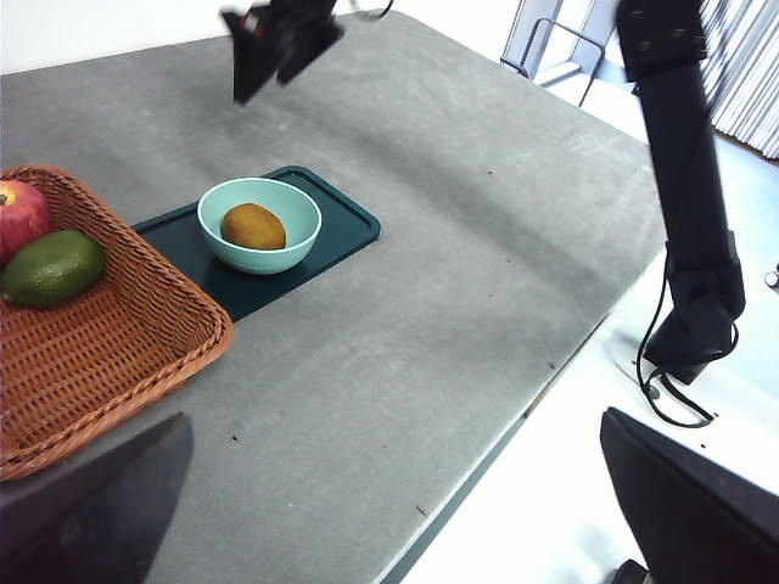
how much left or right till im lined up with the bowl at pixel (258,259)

Left: 138 millimeters.

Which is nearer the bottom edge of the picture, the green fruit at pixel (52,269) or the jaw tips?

The jaw tips.

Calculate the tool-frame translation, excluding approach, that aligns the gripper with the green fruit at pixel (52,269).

Left: 284 millimeters and down: 70 millimeters.

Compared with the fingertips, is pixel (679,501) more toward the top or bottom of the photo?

Bottom.

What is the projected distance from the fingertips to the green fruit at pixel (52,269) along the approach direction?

327 millimeters.

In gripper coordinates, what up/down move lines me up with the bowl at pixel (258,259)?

Down: 87 millimeters.

